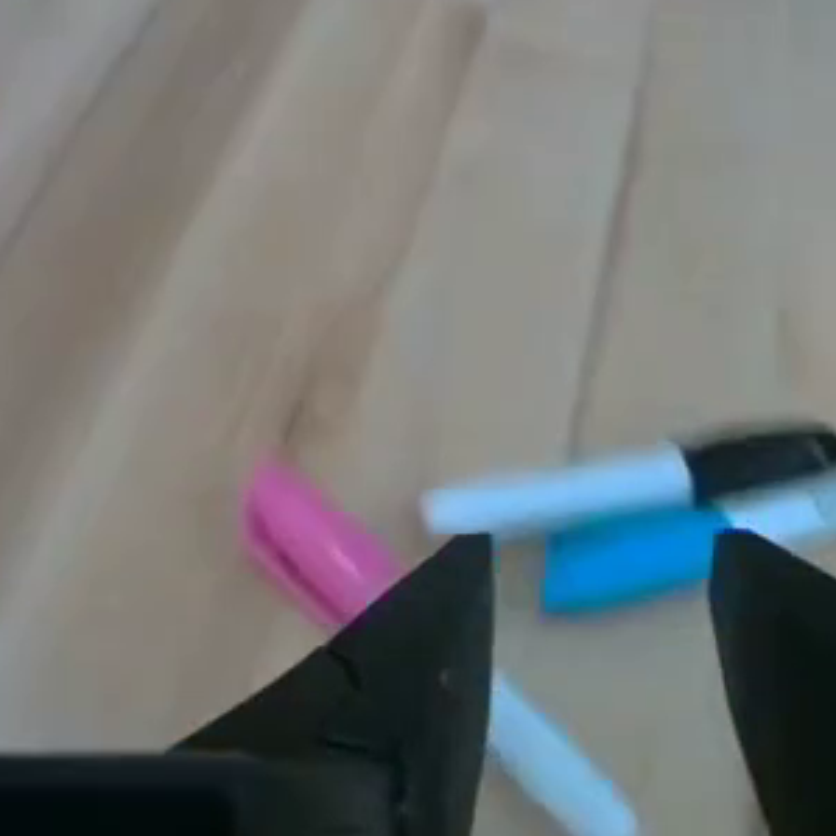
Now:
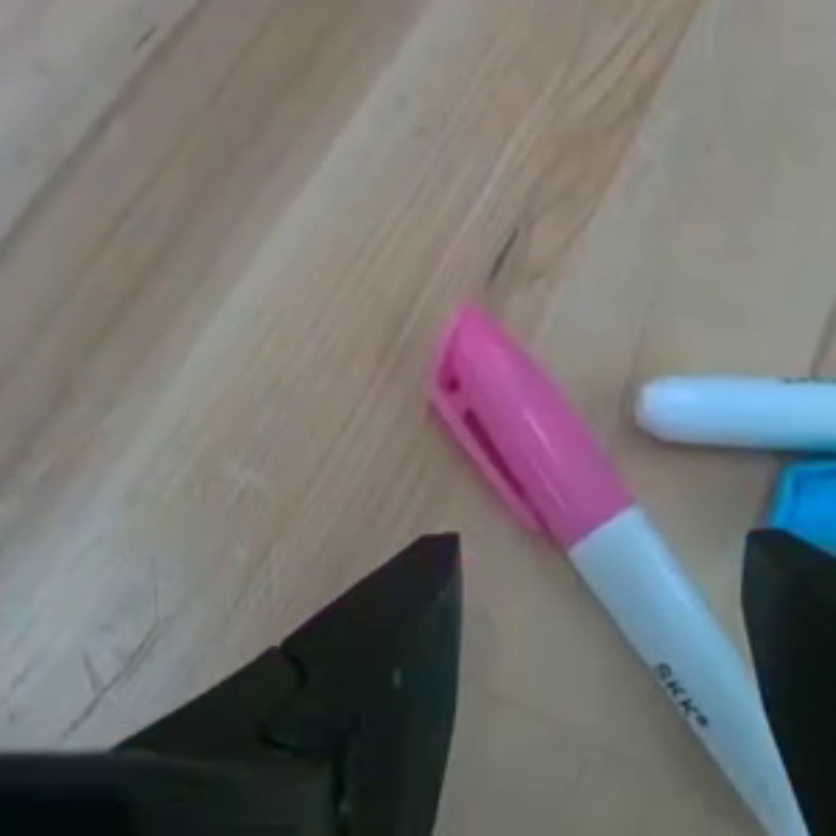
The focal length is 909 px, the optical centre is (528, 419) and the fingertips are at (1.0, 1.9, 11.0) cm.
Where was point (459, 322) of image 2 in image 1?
[261, 485]
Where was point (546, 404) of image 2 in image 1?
[346, 534]
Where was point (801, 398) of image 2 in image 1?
[556, 486]
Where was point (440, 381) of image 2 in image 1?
[252, 535]
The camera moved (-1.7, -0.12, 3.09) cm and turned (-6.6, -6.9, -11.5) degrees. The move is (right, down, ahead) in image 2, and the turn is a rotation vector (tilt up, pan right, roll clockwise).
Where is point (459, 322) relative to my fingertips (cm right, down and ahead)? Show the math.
In image 1: (261, 485)
Lens distortion: small
With the camera's turn undone = (261, 485) rotated by (6.6, 6.9, 11.5) degrees = (378, 338)
Disparity in x = 378 - 459 = -81 px
Pixels from centre = 378 - 528 = -150 px
Depth = (focal length * move right - pixels from centre * move ahead) / disparity = (909 * (-1.7) - (-150) * 3.09) / (-81) = (-1545.3 - (-463.5)) / (-81) = -1081.8 / (-81) = 13.4 cm
Right of the camera = (x - centre x) * depth / focal length = (459 - 528) * 13.4 / 909 = -1.0 cm
Down from the camera = (y - centre y) * depth / focal length = (322 - 419) * 13.4 / 909 = -1.4 cm
From the fingertips = (right, down, depth) - fingertips = (-1.0, -1.4, 13.4) - (1.0, 1.9, 11.0) = (-2.0, -3.3, 2.4) cm
Between the fingers? no
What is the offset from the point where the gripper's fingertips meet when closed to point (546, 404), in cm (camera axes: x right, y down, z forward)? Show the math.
In image 1: (346, 534)
Lens distortion: small
With the camera's turn undone = (346, 534) rotated by (6.6, 6.9, 11.5) degrees = (449, 401)
Disparity in x = 449 - 546 = -97 px
Pixels from centre = 449 - 528 = -79 px
Depth = (focal length * move right - pixels from centre * move ahead) / disparity = (909 * (-1.7) - (-79) * 3.09) / (-97) = (-1545.3 - (-244.11)) / (-97) = -1301.19 / (-97) = 13.4 cm
Right of the camera = (x - centre x) * depth / focal length = (546 - 528) * 13.4 / 909 = 0.3 cm
Down from the camera = (y - centre y) * depth / focal length = (404 - 419) * 13.4 / 909 = -0.2 cm
From the fingertips = (right, down, depth) - fingertips = (0.3, -0.2, 13.4) - (1.0, 1.9, 11.0) = (-0.7, -2.1, 2.4) cm
Between the fingers? no
